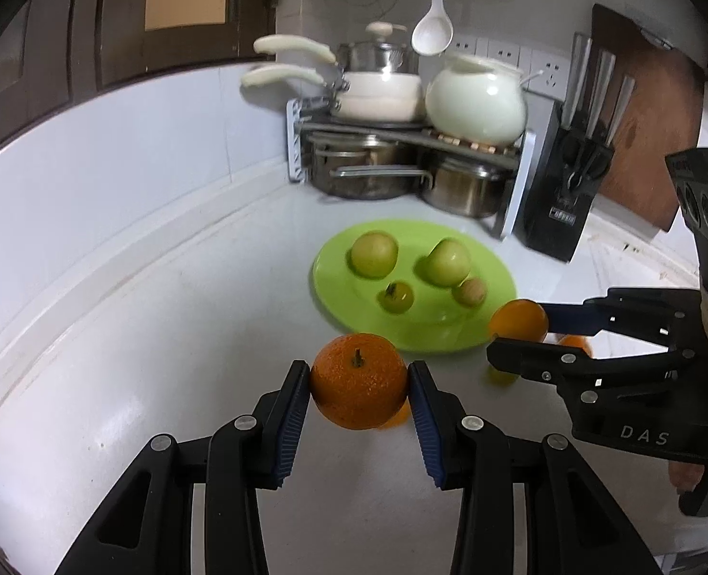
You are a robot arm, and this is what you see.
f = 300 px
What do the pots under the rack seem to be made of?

They seem to be made of shiny metal, likely stainless steel.

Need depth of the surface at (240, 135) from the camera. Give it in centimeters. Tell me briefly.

40.8 centimeters, roughly.

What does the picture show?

A black gripper holds an orange above a white counter, with a green plate of round fruit, another gripper, pots and a set of knives beyond.

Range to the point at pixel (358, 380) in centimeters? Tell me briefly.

10.0 centimeters or so.

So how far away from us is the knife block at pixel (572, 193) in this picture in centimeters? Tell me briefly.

Somewhere near 31.0 centimeters.

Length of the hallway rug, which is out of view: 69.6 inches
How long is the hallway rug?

The hallway rug is 69.6 inches long.

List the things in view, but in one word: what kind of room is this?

Kitchen

